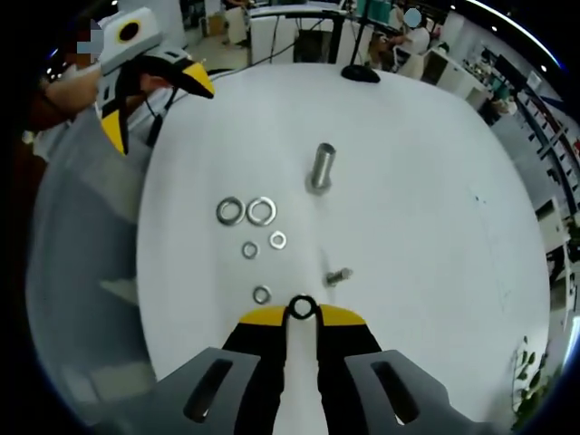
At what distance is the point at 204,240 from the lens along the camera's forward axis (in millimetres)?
200

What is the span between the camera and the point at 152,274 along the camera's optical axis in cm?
17.9

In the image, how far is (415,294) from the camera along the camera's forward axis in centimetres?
18.9

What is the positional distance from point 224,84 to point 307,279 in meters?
0.433

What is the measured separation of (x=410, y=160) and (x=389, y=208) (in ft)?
0.377

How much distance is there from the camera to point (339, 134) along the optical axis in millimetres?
275

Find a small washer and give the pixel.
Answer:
(301, 309)

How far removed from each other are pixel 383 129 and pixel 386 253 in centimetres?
22.7

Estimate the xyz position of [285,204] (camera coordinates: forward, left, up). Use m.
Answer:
(0.222, 0.014, 0.020)

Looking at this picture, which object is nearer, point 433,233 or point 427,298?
point 427,298

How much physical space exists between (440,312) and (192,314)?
304 mm

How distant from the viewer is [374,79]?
363mm

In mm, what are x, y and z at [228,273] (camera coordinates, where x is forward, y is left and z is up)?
(189, 72, -55)

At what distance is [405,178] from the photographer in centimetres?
25.2

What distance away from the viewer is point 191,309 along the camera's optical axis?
0.557 feet

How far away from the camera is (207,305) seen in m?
0.173

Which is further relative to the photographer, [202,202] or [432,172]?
[432,172]

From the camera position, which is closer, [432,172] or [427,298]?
[427,298]
